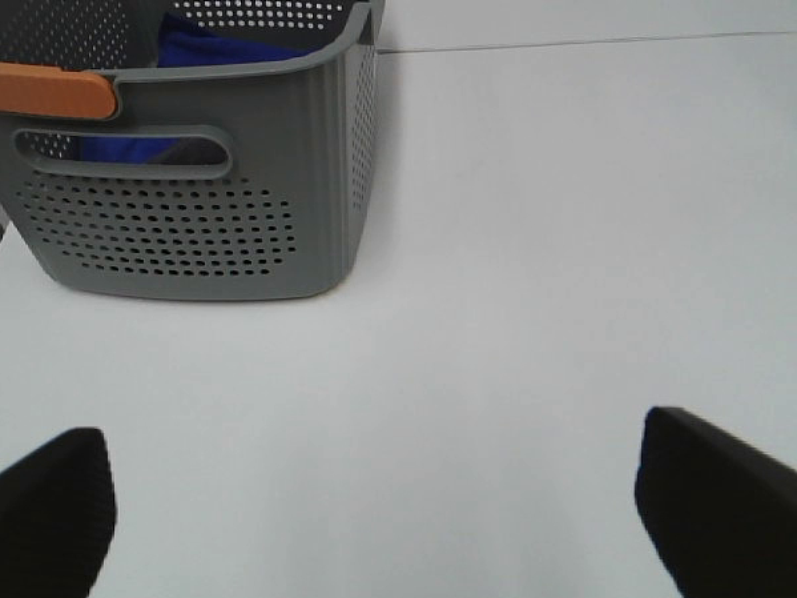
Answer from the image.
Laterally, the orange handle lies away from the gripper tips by 16.8 cm left.
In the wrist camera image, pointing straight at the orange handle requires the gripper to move up.
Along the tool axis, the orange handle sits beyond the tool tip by 24.6 cm.
